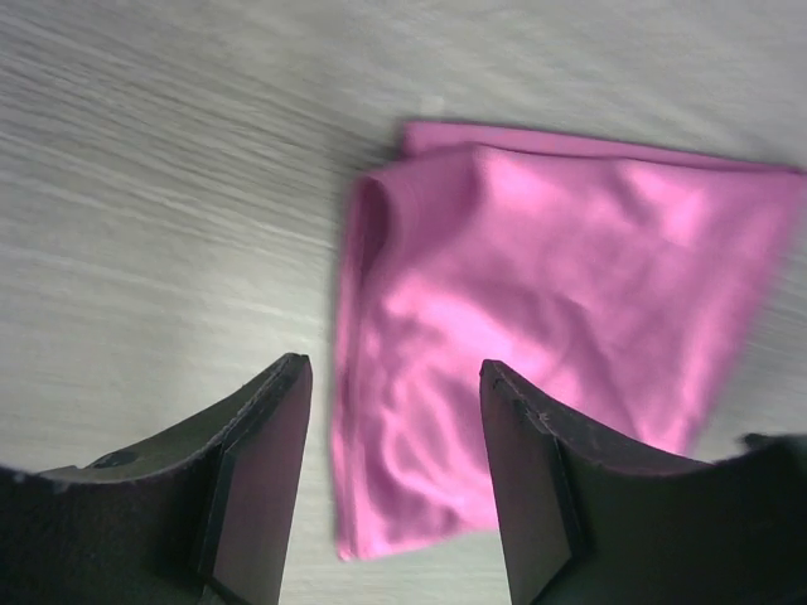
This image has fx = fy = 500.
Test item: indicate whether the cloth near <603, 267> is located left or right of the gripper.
Right

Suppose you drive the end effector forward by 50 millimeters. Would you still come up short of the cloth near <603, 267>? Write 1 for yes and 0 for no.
1

